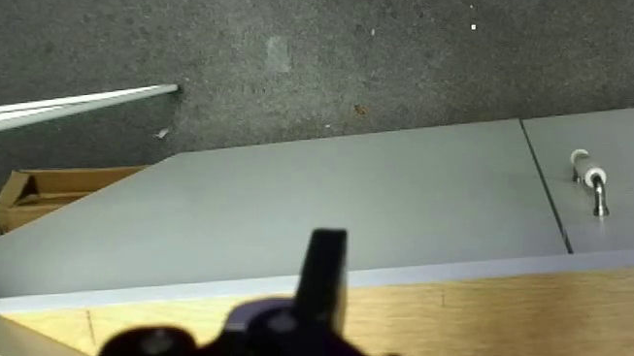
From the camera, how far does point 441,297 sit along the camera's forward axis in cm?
44.3

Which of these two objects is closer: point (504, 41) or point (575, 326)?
point (575, 326)

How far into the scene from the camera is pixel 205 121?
1594 millimetres

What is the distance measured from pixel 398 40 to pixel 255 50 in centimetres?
30.5

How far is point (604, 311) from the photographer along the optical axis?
0.42m

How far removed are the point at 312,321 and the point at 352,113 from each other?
4.551ft

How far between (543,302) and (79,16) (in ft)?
4.63

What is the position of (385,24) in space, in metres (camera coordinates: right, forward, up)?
(0.141, 1.440, 0.309)

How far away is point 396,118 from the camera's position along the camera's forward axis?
1.48 meters

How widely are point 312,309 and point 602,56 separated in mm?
1355

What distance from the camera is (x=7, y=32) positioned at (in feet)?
5.44

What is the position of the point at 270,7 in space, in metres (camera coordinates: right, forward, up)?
(-0.093, 1.496, 0.352)

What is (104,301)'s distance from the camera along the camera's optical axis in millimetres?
517

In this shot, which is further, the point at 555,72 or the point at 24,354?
the point at 555,72

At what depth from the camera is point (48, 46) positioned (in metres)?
1.64

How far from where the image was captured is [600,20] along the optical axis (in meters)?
1.33

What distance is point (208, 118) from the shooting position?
5.217 ft

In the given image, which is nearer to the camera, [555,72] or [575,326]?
[575,326]

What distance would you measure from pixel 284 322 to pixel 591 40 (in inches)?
53.51

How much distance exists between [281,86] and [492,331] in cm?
114.5

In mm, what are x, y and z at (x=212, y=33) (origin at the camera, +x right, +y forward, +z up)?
(-217, 1542, 304)
